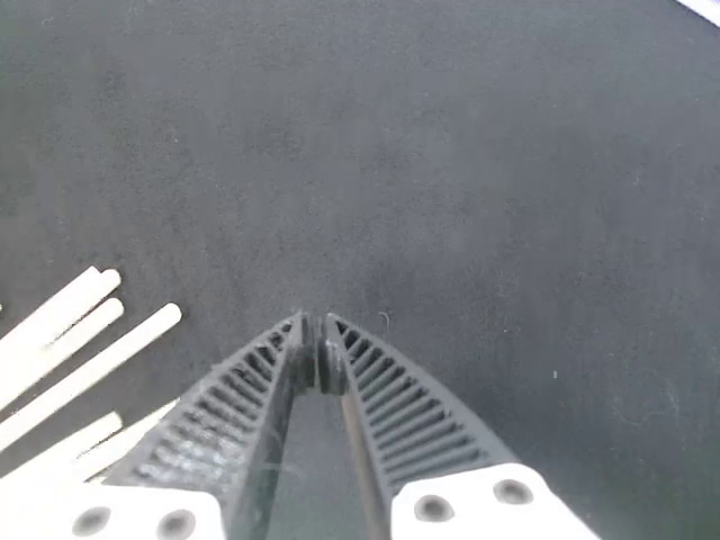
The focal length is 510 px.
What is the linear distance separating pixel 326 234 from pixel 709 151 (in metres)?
0.148

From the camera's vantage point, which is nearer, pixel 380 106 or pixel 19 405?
pixel 19 405

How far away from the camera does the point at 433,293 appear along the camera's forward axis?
18.2cm

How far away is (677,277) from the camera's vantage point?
178mm

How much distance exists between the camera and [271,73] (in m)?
0.221

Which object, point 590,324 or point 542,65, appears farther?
point 542,65

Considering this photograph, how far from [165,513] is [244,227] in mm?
132

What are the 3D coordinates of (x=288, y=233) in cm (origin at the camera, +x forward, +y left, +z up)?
(19.3, 2.5, 1.1)

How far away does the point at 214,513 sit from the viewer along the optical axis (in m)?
0.073

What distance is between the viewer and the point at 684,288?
6.96 inches

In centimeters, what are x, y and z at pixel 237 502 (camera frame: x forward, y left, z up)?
(7.8, 1.8, -3.6)

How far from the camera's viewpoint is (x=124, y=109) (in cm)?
21.9

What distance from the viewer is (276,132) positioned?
0.210 m

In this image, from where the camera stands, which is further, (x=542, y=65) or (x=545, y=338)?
(x=542, y=65)

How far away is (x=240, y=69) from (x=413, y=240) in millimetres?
110

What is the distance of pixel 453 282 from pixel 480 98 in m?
0.081

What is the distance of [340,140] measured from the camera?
20.7cm

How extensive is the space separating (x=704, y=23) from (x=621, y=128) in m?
0.066

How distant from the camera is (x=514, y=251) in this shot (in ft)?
0.608

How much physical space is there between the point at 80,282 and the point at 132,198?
38mm

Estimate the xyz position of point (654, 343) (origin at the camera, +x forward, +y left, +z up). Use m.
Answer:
(0.171, -0.100, -0.027)
